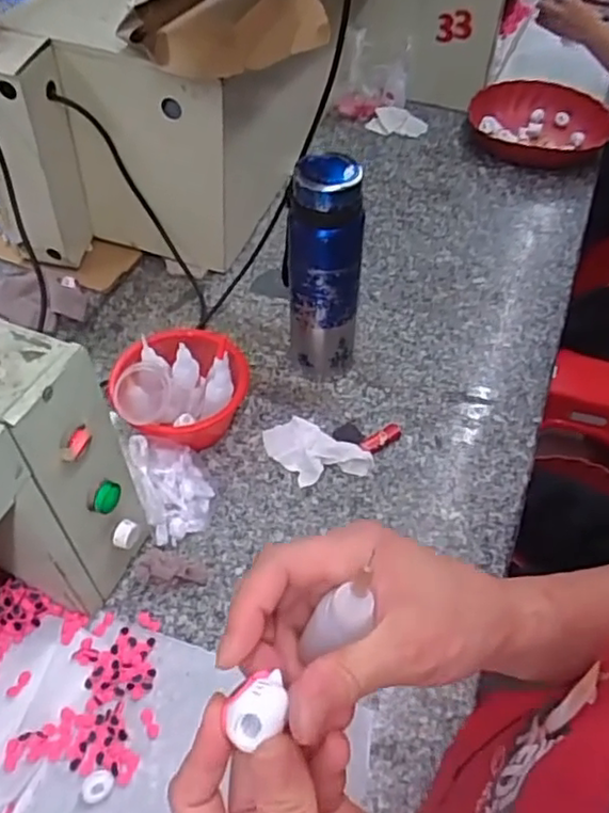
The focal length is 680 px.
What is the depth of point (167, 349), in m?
0.72
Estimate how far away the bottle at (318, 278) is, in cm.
77.0
